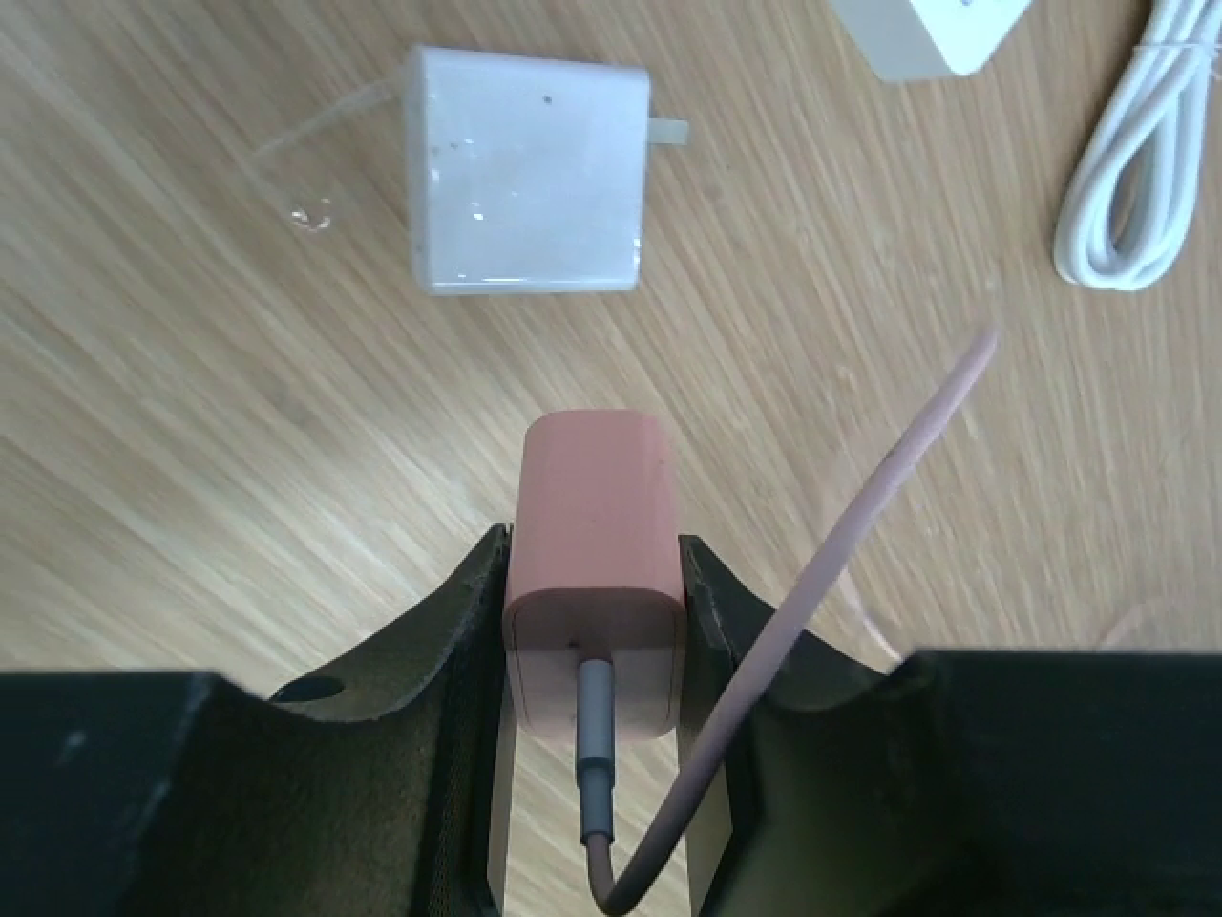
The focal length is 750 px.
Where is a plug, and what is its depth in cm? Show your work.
Position in the image: (596, 574)
Opposite edges: (508, 575), (680, 575)
Size in pixels = 680 - 508 = 172 px
Real size: about 2.6 cm
Distance from the camera = focal length * real size / size in pixels = 750 * 2.6 / 172 = 11.3 cm
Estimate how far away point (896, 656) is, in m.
0.358
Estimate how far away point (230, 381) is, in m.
0.194
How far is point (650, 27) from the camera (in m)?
0.203
